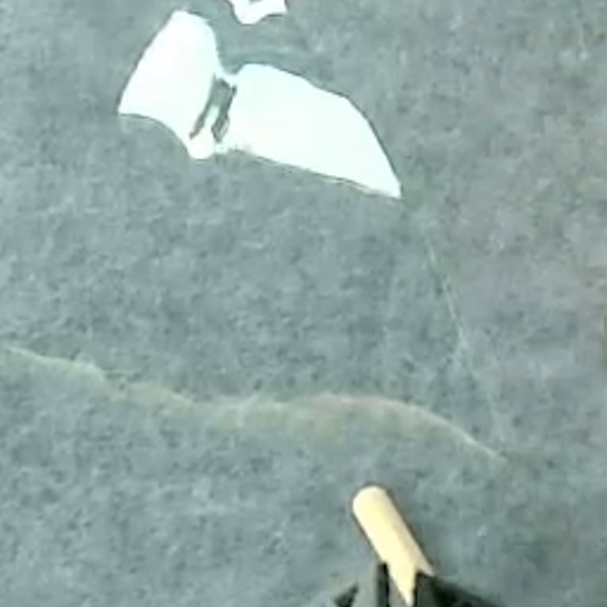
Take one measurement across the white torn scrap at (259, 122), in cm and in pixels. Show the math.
Actual size ≈ 4.8 cm
Opposite edges: (141, 57), (392, 196)
Size in pixels = √((392 - 141)² + (196 - 57)²) = 287 px
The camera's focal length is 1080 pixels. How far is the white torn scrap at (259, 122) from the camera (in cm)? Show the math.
Depth = focal length · actual size / size in pixels = 1080 · 4.8 / 287 = 18.1 cm
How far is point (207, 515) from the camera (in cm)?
16.4
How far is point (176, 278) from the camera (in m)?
0.17
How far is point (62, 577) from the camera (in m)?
0.17
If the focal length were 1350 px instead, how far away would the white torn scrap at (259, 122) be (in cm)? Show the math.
Depth = focal length · actual size / size in pixels = 1350 · 4.8 / 287 = 22.6 cm
